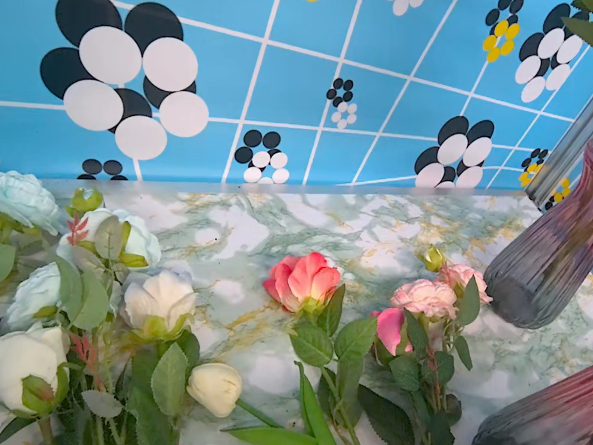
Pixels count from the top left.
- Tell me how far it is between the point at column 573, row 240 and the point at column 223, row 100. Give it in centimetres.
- 43.7 cm.
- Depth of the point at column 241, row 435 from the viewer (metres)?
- 0.348 m.
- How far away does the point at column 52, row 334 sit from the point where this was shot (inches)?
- 12.8 in.
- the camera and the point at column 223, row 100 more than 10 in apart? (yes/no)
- Yes.
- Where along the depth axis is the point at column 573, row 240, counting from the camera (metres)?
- 0.464 m.
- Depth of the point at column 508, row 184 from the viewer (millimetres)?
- 833 mm.
